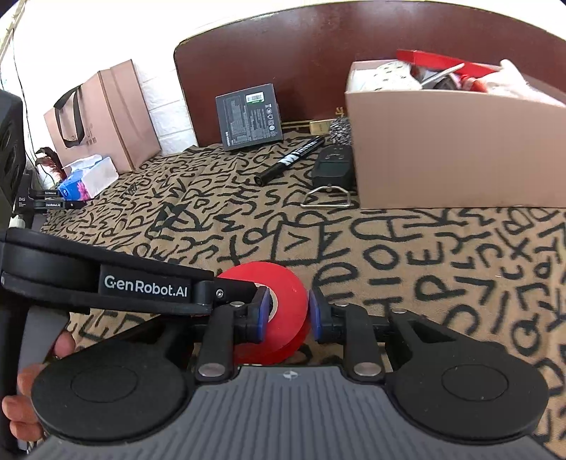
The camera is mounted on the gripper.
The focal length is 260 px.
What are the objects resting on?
A patterned fabric surface
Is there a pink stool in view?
No, there is no pink stool in view.
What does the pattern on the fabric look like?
It has dark, leopard-like spots on a tan background.
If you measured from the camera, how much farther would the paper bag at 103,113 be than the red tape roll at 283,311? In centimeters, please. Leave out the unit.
30.2
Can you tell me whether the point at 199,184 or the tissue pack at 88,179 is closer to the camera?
point at 199,184
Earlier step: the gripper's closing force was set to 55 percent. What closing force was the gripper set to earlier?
The gripper's closing force was set to 55 percent.
